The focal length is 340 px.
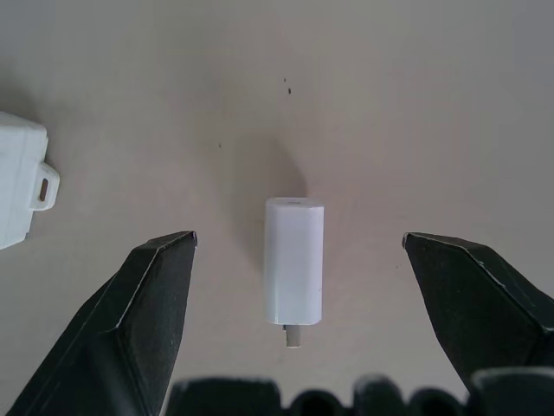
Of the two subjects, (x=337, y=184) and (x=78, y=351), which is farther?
(x=337, y=184)

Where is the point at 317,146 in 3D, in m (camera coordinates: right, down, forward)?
(0.019, -0.025, 0.142)

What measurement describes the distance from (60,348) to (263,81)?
117mm

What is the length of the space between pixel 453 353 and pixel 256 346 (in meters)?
0.09

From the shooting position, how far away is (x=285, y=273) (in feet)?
0.41

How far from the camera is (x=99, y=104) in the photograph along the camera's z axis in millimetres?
144

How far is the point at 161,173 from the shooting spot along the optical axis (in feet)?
0.48

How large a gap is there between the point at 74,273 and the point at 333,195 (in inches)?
4.70

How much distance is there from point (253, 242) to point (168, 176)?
0.152 feet

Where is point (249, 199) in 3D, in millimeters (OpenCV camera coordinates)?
(-10, -2, 146)

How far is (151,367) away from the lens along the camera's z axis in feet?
0.22

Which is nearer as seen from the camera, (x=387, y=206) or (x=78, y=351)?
(x=78, y=351)

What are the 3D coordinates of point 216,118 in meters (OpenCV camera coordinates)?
(-0.023, -0.037, 0.144)

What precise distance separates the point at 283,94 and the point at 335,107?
22 mm

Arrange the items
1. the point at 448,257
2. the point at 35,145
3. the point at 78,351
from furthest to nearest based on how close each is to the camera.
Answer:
the point at 35,145 > the point at 448,257 > the point at 78,351

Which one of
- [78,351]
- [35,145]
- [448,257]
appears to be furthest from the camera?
[35,145]

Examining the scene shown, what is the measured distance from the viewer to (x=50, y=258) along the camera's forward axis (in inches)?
5.94

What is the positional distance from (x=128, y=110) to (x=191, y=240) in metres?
0.08

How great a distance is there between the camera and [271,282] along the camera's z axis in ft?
0.41

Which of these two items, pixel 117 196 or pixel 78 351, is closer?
pixel 78 351

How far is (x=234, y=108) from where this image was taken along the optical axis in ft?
0.47

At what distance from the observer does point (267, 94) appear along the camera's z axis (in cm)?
14.1

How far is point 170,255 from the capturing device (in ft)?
0.27
